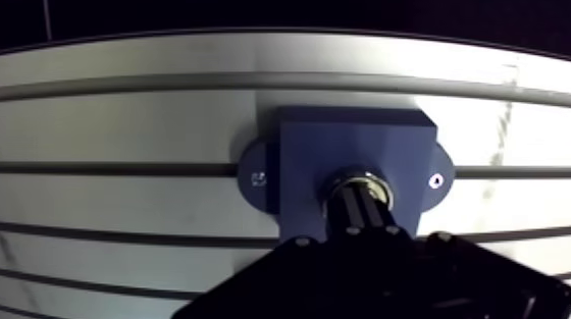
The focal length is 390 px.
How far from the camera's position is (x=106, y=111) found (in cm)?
19.7

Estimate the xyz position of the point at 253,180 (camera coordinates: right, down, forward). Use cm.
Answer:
(-1.7, 1.1, 20.2)

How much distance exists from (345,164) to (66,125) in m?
0.16

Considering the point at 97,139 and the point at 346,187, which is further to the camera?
the point at 97,139

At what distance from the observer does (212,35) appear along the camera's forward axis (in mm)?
180

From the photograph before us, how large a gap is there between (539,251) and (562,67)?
14.0 centimetres

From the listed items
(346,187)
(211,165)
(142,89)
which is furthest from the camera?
(211,165)

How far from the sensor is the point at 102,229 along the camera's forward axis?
23.1 centimetres

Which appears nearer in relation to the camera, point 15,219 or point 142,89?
point 142,89

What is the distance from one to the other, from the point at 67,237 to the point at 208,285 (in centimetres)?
10.4

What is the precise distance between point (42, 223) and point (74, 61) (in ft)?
0.40

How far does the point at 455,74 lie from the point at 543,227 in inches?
5.57

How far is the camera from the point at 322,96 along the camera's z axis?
0.19 metres

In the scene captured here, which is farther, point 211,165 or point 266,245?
point 266,245

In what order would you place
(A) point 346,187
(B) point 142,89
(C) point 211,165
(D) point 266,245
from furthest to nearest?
(D) point 266,245
(C) point 211,165
(B) point 142,89
(A) point 346,187

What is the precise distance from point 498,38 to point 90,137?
0.23 meters

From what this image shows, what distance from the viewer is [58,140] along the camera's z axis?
0.669 ft

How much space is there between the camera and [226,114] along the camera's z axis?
19.9 centimetres

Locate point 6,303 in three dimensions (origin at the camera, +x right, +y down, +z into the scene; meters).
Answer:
(-0.255, 0.130, 0.273)

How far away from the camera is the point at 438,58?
0.605ft

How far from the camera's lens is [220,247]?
0.24 metres

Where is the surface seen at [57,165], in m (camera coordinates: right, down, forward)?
(-0.143, 0.003, 0.216)

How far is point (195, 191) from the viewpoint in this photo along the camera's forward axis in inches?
8.60
